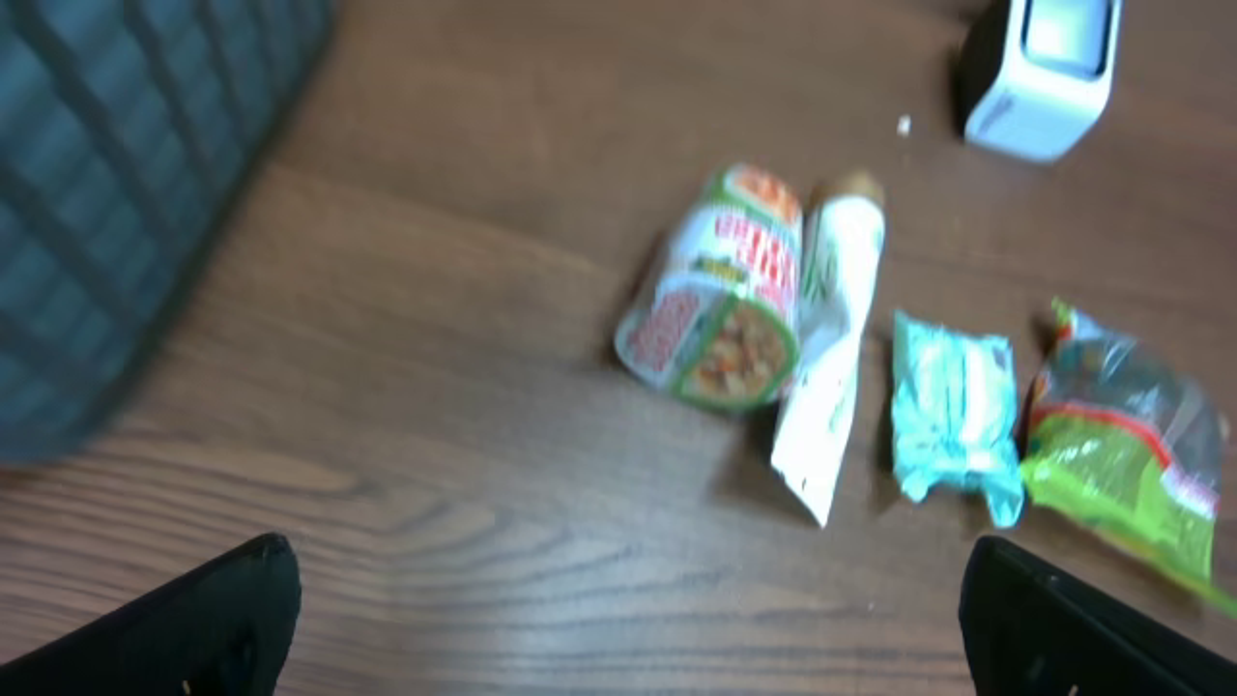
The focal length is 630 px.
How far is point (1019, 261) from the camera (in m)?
0.459
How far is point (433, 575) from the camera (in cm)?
29.2
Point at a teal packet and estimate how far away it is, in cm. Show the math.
Pixel: (955, 387)
Edge pixels: (894, 422), (1015, 416)
Apparent size = sqrt((1015 - 894)^2 + (422 - 416)^2) = 121 px
Actual size ≈ 6.9 cm
Depth = focal length * actual size / apparent size = 630 * 6.9 / 121 = 35.9 cm
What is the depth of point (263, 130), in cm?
33.2
